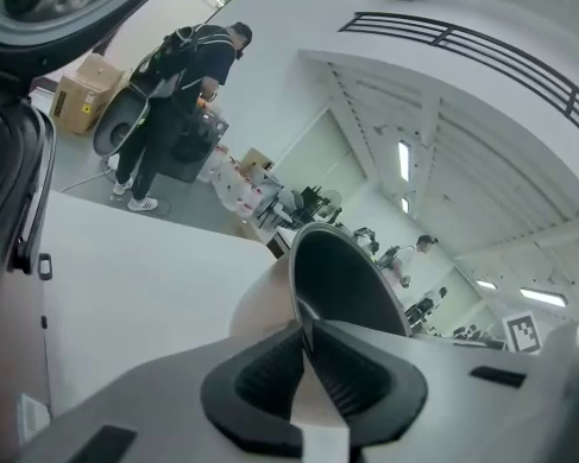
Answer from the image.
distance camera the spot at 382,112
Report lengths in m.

2.36

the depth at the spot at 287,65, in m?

2.11

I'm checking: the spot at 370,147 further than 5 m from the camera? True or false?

false

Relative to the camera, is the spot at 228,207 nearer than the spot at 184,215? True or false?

false

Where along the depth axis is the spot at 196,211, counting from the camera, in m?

1.83

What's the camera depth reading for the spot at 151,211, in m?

1.32

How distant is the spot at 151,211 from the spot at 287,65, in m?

2.66

